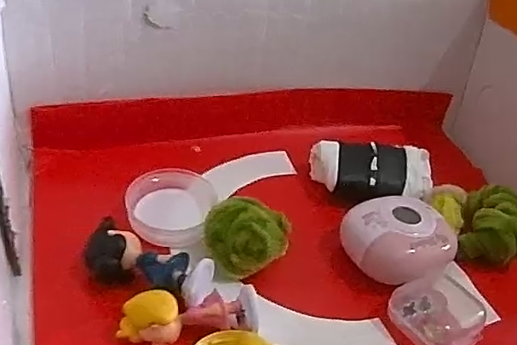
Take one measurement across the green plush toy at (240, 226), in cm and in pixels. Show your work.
Actual size ≈ 3.1 cm
Edge pixels: (224, 201), (266, 265)
Size in the image = sqrt((266 - 224)^2 + (265 - 201)^2) = 77 px
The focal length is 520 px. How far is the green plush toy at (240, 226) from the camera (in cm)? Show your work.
Depth = focal length * actual size / size in the image = 520 * 3.1 / 77 = 20.9 cm
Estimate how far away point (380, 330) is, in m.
0.205
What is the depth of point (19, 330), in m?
0.195
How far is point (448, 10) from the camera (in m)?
0.269
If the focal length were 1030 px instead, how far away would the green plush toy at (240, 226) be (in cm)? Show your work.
Depth = focal length * actual size / size in the image = 1030 * 3.1 / 77 = 41.5 cm
